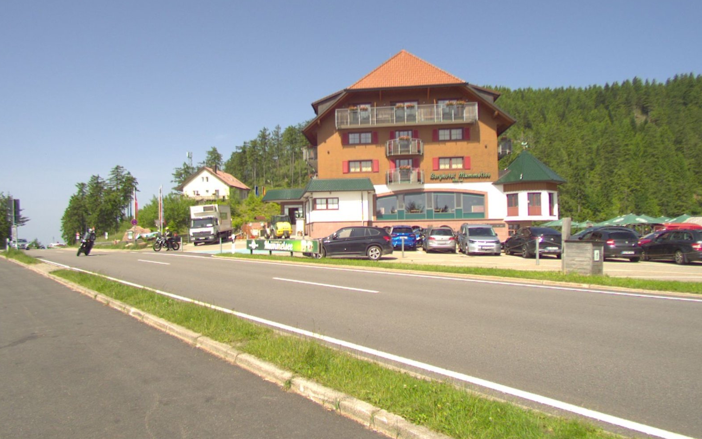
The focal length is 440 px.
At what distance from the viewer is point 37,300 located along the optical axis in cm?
898

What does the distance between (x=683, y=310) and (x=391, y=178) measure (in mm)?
38696

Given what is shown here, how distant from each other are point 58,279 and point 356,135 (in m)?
39.4

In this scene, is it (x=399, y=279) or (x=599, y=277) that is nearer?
(x=599, y=277)

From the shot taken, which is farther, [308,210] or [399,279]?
[308,210]

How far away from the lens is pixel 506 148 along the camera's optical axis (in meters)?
46.0

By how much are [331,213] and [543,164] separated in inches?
851

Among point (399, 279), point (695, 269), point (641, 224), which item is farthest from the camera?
point (641, 224)

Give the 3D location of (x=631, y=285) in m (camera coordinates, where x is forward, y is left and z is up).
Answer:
(9.74, -5.87, -1.35)

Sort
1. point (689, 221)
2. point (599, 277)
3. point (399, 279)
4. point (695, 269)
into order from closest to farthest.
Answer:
point (599, 277) → point (399, 279) → point (695, 269) → point (689, 221)

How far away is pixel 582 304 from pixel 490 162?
3920 centimetres

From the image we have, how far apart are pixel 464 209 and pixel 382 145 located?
12248 mm

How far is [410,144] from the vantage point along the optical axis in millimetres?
44481

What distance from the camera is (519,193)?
144 ft

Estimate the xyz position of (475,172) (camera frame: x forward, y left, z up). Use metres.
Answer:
(45.36, -12.41, 4.62)

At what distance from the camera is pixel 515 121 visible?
43792mm

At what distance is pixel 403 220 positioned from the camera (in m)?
45.8

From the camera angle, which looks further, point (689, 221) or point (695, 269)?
point (689, 221)

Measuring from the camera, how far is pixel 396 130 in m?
46.0

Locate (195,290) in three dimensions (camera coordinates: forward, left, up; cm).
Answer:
(1002, 358, -160)

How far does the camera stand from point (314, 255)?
20.9m

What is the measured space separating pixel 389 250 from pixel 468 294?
11591 mm

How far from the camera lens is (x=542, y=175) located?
43.3m
